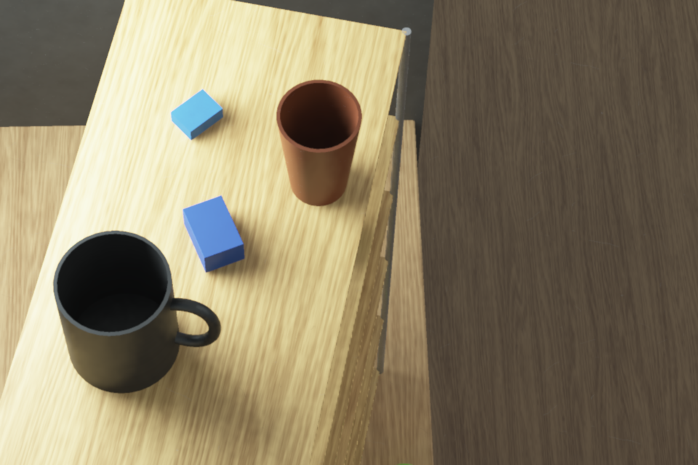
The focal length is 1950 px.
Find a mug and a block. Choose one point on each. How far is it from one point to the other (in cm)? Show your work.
Mug: pixel (121, 300), depth ≈ 156.2 cm
Block: pixel (213, 234), depth ≈ 156.8 cm
Difference across the image ≈ 9.1 cm
Depth difference = 156.8 − 156.2 = 0.6 cm
Distance = √(difference across the image² + depth difference²) = √(9.1² + 0.6²) = 9.1 cm
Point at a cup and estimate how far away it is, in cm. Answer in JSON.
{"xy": [318, 127], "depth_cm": 159.5}
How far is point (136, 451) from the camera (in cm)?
150.5
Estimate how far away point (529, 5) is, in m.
3.731
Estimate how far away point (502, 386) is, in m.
3.348
